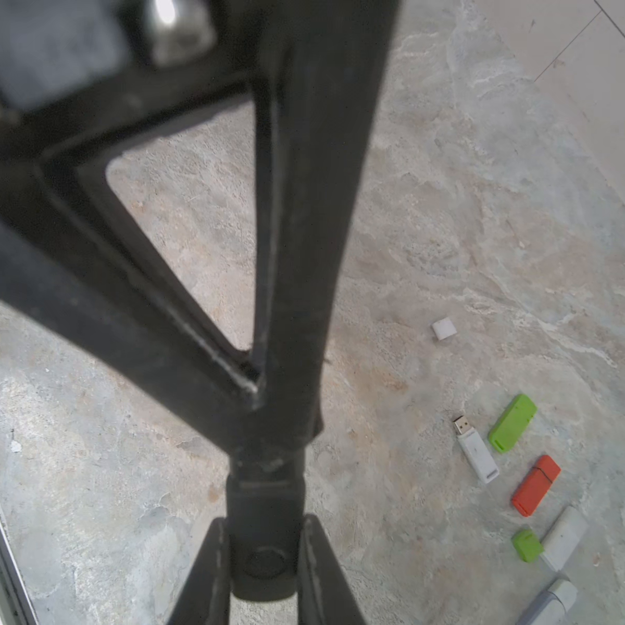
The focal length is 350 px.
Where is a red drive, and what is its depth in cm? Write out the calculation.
Location: (542, 476)
Edges: (518, 511), (553, 461)
Apparent size = sqrt((553 - 518)^2 + (511 - 461)^2) = 61 px
Physical size ≈ 5.6 cm
Distance from the camera = focal length * physical size / apparent size = 350 * 5.6 / 61 = 32.1 cm
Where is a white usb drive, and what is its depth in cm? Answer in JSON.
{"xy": [470, 441], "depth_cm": 31.0}
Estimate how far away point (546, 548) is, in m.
0.300
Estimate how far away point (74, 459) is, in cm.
26.4
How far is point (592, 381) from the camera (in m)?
0.353
